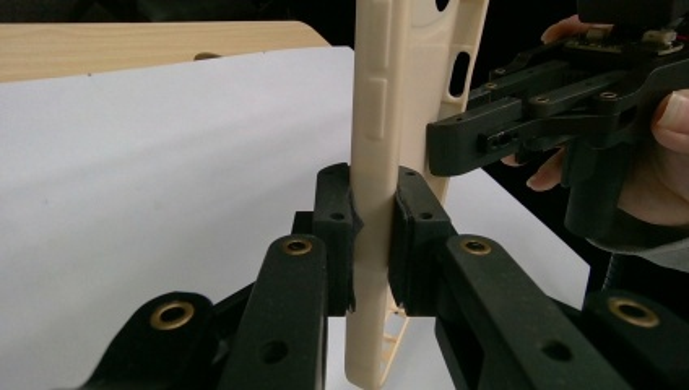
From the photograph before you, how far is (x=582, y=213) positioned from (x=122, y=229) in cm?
29.1

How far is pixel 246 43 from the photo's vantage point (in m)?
0.483

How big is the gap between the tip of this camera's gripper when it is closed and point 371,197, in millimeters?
18

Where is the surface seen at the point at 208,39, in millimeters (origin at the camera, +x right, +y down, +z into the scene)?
(-172, -198, 446)

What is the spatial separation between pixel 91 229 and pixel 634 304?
0.269m

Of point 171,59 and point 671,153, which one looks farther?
point 171,59

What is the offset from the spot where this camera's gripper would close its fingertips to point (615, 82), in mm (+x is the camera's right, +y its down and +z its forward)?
(102, -54, 31)

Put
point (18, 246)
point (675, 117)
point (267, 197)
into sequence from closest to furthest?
point (675, 117) → point (18, 246) → point (267, 197)

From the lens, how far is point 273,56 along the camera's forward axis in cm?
45.2

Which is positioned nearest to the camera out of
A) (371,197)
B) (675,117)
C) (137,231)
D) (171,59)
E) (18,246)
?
(371,197)

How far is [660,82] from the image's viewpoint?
0.464 ft

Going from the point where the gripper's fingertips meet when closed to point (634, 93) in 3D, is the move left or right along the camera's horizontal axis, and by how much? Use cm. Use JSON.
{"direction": "right", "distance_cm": 10.3}

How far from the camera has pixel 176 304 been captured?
0.061 meters

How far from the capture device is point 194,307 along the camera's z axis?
0.198ft

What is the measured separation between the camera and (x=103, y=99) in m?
0.290

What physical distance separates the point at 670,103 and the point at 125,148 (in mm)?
328

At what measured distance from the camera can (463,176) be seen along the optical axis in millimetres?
496

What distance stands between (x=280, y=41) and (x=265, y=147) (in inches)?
10.29

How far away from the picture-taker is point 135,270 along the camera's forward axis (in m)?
0.223

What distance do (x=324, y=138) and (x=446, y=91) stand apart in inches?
10.40

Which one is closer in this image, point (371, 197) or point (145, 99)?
point (371, 197)

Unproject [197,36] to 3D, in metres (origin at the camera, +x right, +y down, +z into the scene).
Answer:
(-0.183, -0.199, 0.438)

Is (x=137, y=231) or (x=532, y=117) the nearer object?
(x=532, y=117)

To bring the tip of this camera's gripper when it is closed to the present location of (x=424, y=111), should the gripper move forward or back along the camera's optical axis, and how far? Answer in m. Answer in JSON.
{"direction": "forward", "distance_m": 0.023}

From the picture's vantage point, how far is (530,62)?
0.186 m

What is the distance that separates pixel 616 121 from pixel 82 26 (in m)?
0.456

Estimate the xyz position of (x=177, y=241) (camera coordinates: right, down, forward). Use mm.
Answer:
(-117, 32, 248)
